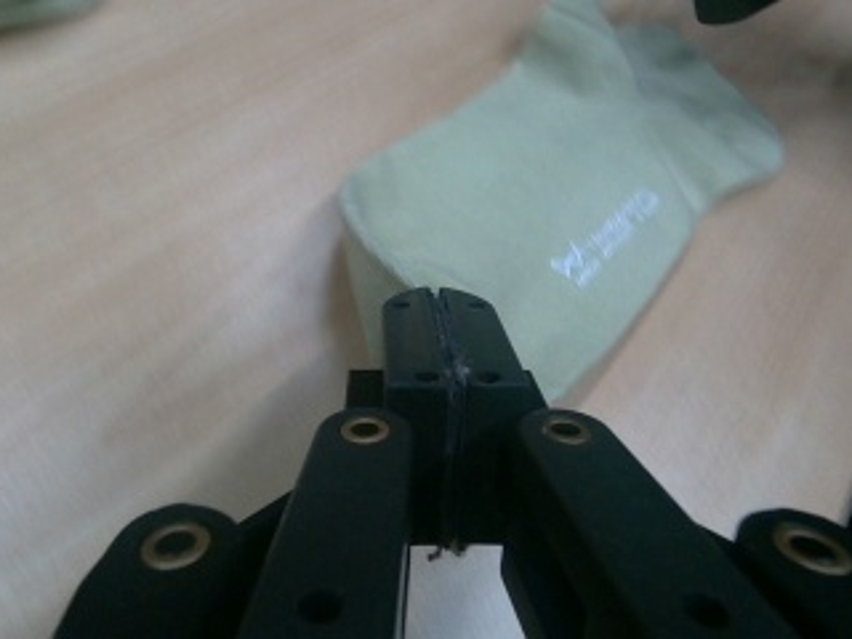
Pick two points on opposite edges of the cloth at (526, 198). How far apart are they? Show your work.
Real size ≈ 7.8 cm
Endpoints: (441, 120), (644, 305)
Apparent size = √((644 - 441)² + (305 - 120)²) = 275 px
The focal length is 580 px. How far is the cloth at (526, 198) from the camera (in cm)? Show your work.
Depth = focal length · real size / apparent size = 580 · 7.8 / 275 = 16.5 cm
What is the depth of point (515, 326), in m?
0.134
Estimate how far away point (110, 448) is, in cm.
10.9
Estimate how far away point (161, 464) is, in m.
0.109
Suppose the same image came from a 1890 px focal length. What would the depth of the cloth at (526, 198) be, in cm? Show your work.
Depth = focal length · real size / apparent size = 1890 · 7.8 / 275 = 53.6 cm
